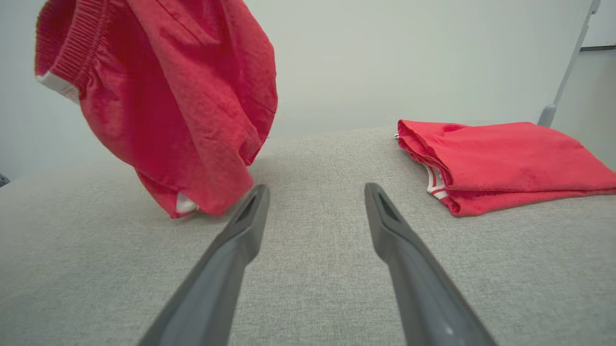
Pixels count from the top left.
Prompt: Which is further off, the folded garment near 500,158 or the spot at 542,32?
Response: spot at 542,32

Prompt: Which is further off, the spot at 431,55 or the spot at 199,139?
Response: spot at 431,55

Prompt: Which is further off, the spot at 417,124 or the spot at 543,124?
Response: spot at 543,124

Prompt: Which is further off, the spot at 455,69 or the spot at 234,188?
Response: spot at 455,69

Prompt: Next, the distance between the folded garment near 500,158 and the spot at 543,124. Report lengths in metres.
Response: 0.779

